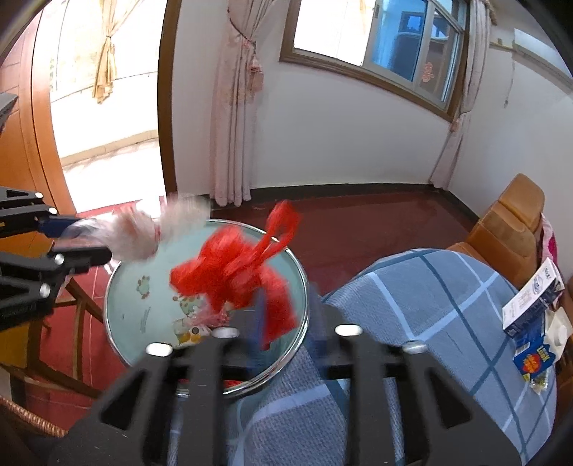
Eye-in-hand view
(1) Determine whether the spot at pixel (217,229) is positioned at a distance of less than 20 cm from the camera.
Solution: Nope.
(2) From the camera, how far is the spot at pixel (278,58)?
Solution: ~81.0 cm.
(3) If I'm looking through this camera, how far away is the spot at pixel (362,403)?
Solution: ~4.4 cm.
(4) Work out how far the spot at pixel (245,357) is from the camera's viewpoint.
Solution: ~7.2 cm.
